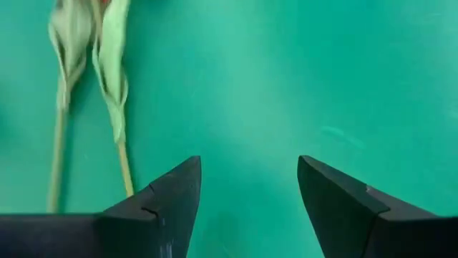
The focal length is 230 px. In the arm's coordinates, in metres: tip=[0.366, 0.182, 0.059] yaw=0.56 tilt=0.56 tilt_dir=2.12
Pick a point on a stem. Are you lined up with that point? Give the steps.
Stem: at (122, 144)
Spot straight below the gripper: (242, 169)
Gap right in the picture ~ -0.086 m
Gap up in the picture ~ 0.017 m
Picture right, in the arm's axes = (cos(yaw), sin(yaw)) = (cos(0.56), sin(0.56)) = (0.847, 0.531)
Picture up, in the arm's axes = (-sin(yaw), cos(yaw)) = (-0.531, 0.847)
Move = gap right * picture right + gap up * picture up = -0.086 * (0.847, 0.531) + 0.017 * (-0.531, 0.847) = (-0.082, -0.031) m
Target = tip + move = (0.366, 0.182) + (-0.082, -0.031) = (0.284, 0.151) m
Distance to move = sqrt((-0.082)**2 + (-0.031)**2) = 0.088 m
Lined up (within 0.02 m)? 0.088 >= 0.02, so no
